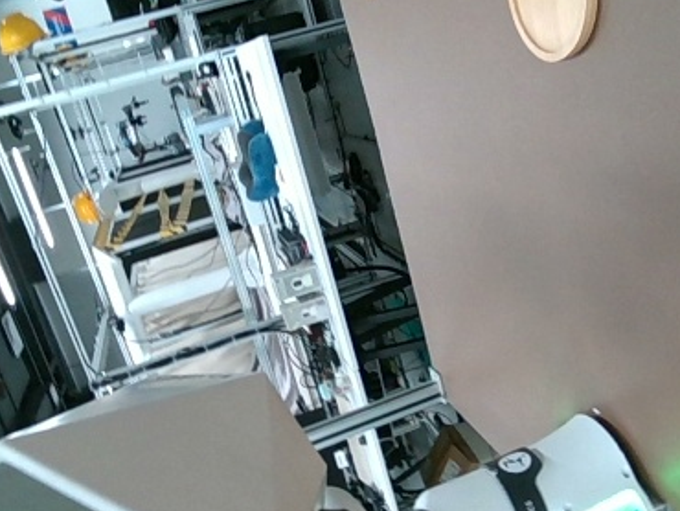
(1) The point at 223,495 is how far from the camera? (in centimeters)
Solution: about 13.4 centimeters
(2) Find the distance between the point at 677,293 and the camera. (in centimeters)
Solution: about 61.8 centimeters
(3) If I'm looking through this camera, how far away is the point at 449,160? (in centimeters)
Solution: about 105.1 centimeters
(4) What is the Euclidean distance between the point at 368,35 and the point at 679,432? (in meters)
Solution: about 0.826 meters
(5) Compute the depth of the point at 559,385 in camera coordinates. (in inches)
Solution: about 35.9 inches
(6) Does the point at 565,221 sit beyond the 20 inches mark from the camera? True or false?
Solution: true
